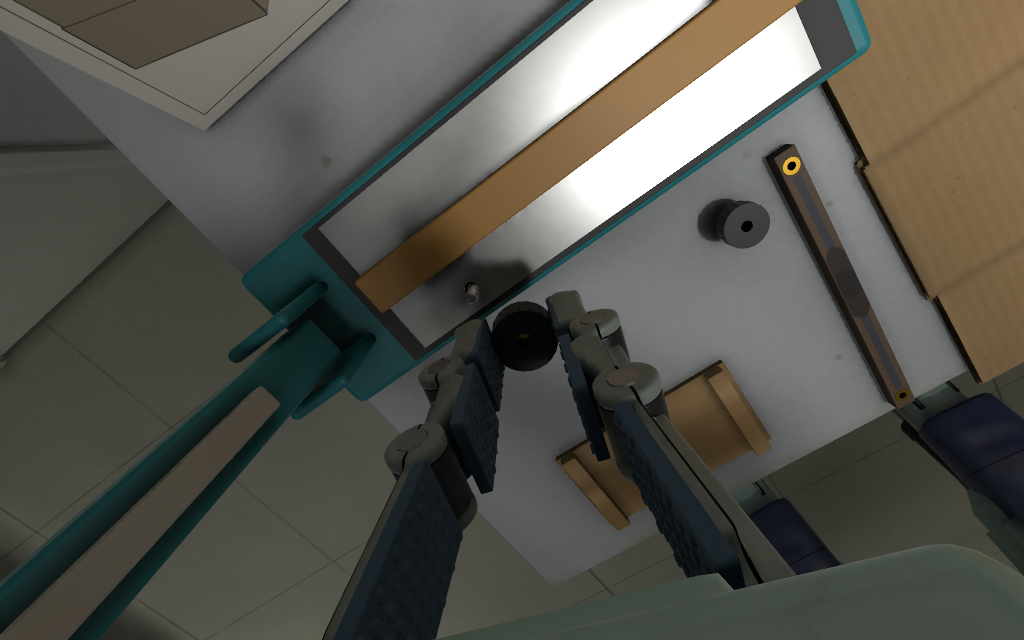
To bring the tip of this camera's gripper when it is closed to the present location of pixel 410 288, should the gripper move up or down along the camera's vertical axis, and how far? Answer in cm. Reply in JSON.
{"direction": "up", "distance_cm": 2.8}

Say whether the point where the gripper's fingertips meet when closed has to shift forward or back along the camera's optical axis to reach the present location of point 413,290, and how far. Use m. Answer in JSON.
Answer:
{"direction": "forward", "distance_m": 0.050}

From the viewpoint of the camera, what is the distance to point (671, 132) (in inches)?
8.07

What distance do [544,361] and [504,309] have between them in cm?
2.6

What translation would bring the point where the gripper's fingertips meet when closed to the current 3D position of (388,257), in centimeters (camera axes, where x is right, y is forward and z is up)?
(-6.2, 4.3, 4.2)

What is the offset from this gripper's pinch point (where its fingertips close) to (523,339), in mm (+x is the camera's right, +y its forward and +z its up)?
(0, 21, 5)

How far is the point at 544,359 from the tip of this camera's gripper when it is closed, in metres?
0.016

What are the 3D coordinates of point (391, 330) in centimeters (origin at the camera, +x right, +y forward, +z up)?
(-6.3, 24.1, -0.5)

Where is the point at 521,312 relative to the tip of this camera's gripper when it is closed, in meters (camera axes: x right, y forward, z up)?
(-0.001, 0.006, 0.016)

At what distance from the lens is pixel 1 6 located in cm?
17.2

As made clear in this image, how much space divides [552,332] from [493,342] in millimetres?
23

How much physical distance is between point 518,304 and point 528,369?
0.086 feet

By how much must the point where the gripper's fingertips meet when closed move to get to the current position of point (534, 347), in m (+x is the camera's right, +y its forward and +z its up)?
(0.004, 0.012, 0.002)

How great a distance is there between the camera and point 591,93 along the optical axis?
19.9cm

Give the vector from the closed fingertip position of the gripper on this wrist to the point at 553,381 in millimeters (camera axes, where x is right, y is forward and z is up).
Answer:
(24, 159, -31)

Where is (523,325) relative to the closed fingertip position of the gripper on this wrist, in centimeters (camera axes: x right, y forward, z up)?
(-0.1, 0.8, 1.1)

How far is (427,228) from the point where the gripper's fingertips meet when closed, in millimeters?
79

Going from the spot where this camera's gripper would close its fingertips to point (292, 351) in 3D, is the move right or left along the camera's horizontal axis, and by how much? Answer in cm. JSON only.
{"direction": "left", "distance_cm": 9.7}

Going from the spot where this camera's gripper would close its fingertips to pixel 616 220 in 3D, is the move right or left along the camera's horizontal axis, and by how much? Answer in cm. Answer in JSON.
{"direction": "right", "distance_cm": 4.5}

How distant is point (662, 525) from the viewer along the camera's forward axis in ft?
0.292
